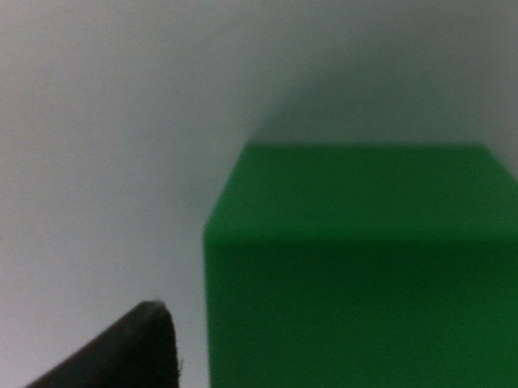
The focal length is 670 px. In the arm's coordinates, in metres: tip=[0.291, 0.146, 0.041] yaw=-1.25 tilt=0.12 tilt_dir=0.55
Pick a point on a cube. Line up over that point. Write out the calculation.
Cube: pixel (382, 296)
Going straight down, the gripper lands at: (378, 352)
Error right in the image ≈ 0.001 m
Error up in the image ≈ 0.015 m
Image right, in the arm's axes = (cos(yaw), sin(yaw)) = (cos(-1.25), sin(-1.25)) = (0.315, -0.949)
Image up, in the arm's axes = (-sin(yaw), cos(yaw)) = (0.949, 0.315)
Move = error right · image right + error up · image up = 0.001 · (0.315, -0.949) + 0.015 · (0.949, 0.315) = (0.015, 0.004) m
New position = tip + move = (0.291, 0.146) + (0.015, 0.004) = (0.306, 0.150) m
Distance to move = √(0.015² + 0.004²) = 0.016 m
Lined up before moving (within 0.02 m)? 0.016 < 0.02, so yes
